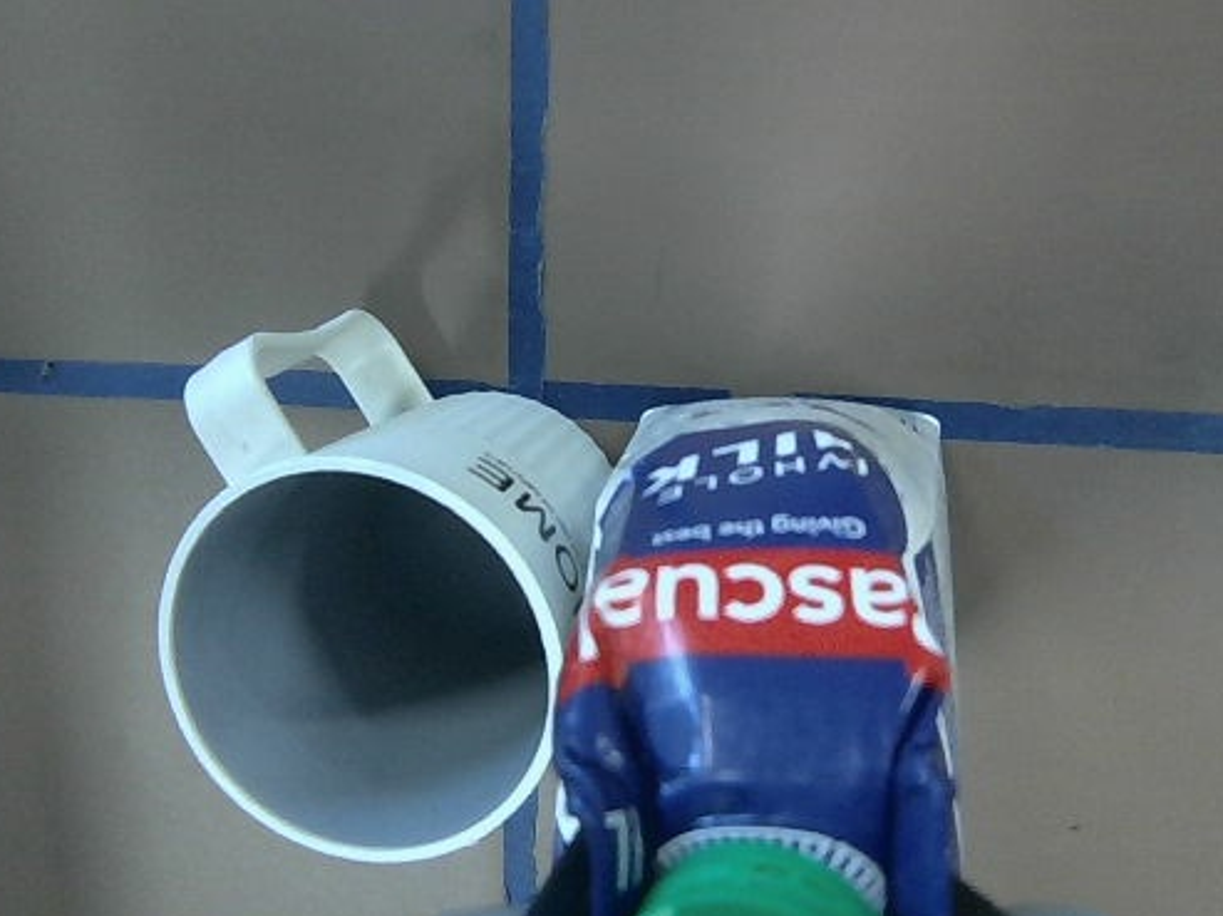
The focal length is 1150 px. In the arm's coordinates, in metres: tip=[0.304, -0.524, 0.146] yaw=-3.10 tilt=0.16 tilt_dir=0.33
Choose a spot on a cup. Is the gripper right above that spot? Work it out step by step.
Cup: pixel (373, 594)
Spot straight below the gripper: (779, 579)
Offset right in the picture ≈ -0.102 m
Offset up in the picture ≈ 0.000 m
Picture right, in the arm's axes = (cos(yaw), sin(yaw)) = (cos(-3.10), sin(-3.10)) = (-0.999, -0.042)
Picture up, in the arm's axes = (-sin(yaw), cos(yaw)) = (0.042, -0.999)
Move = offset right × picture right + offset up × picture up = -0.102 × (-0.999, -0.042) + 0.000 × (0.042, -0.999) = (0.102, 0.004) m
Target = tip + move = (0.304, -0.524) + (0.102, 0.004) = (0.406, -0.520) m
Distance to move = √(0.102² + 0.004²) = 0.102 m
Lined up (within 0.02 m)? 0.102 ≥ 0.02, so no
